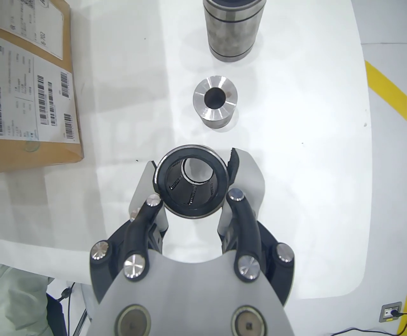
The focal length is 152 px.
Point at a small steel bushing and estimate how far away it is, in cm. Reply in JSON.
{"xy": [216, 102], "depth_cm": 12.8}
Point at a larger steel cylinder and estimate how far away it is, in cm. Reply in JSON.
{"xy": [233, 29], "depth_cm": 11.8}
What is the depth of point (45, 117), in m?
0.162
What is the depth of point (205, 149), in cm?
9.7
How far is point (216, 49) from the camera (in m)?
0.153
